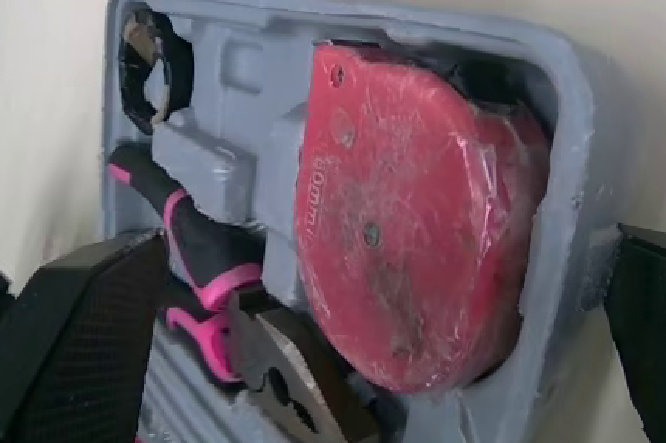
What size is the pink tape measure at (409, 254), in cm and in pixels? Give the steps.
Real span ≈ 5.3 cm
Edges: (389, 390), (436, 73)
Apparent span = sqrt((436 - 389)^2 + (390 - 73)^2) = 320 px
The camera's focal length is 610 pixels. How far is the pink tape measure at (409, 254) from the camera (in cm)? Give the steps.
Depth = focal length * real span / apparent span = 610 * 5.3 / 320 = 10.1 cm
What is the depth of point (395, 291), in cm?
10.0
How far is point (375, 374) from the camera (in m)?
0.104
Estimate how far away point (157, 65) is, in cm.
19.0
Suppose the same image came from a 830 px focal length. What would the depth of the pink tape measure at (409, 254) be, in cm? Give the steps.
Depth = focal length * real span / apparent span = 830 * 5.3 / 320 = 13.7 cm
